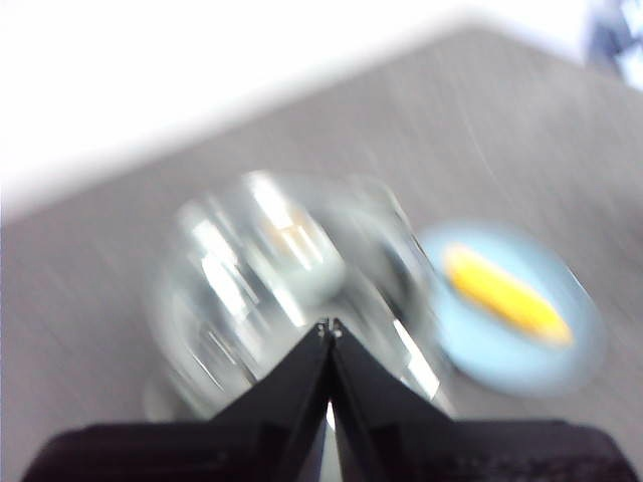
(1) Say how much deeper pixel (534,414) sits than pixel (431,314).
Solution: about 0.066 metres
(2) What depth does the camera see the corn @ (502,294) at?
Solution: about 0.514 metres
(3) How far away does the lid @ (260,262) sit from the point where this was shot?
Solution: about 0.377 metres
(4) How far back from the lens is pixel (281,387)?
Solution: about 0.090 metres
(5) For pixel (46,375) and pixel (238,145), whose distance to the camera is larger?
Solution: pixel (238,145)
